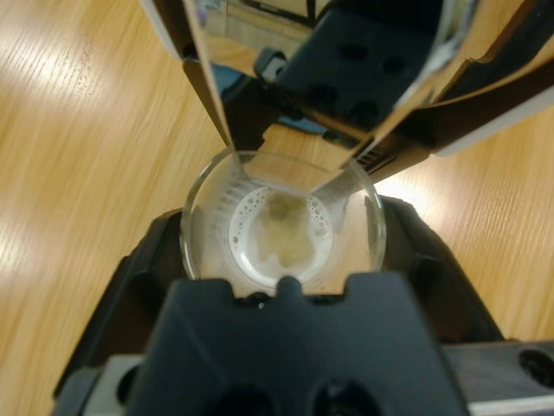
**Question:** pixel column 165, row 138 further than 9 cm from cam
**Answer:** yes

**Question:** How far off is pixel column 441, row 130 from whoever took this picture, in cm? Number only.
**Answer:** 8

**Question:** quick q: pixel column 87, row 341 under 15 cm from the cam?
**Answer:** yes

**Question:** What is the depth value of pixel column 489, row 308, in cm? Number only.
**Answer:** 20

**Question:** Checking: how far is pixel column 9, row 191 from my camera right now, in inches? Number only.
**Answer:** 7

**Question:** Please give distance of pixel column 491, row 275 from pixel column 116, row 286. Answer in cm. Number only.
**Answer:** 25

